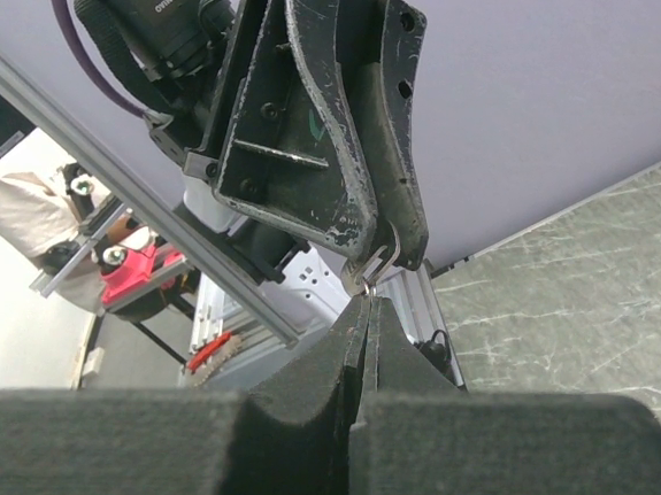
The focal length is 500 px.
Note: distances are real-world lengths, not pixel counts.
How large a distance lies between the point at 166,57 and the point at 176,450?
0.853ft

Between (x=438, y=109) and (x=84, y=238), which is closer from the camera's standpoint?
(x=438, y=109)

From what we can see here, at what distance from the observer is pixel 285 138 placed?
0.194 meters

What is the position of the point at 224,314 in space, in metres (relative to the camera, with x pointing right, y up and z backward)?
(-0.239, -0.153, -1.189)

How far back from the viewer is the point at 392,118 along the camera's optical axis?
0.583 feet

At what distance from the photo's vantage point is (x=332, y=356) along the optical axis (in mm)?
96

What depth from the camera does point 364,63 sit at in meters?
0.192

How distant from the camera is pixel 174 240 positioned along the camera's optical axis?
81.0 cm

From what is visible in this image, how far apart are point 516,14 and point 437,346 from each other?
50.6 centimetres

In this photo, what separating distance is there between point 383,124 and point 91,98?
635mm

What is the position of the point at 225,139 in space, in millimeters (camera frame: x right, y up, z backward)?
(-40, 42, -198)

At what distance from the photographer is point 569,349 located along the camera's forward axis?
670 mm

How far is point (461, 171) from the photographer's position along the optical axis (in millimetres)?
811

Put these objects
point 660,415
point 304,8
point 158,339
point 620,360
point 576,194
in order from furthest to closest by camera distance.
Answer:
point 158,339
point 576,194
point 620,360
point 660,415
point 304,8

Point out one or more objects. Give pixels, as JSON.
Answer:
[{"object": "thin keyring", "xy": [387, 264]}]

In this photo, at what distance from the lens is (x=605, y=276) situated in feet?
2.332

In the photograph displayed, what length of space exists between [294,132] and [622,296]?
0.661m

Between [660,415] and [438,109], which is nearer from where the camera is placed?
[660,415]
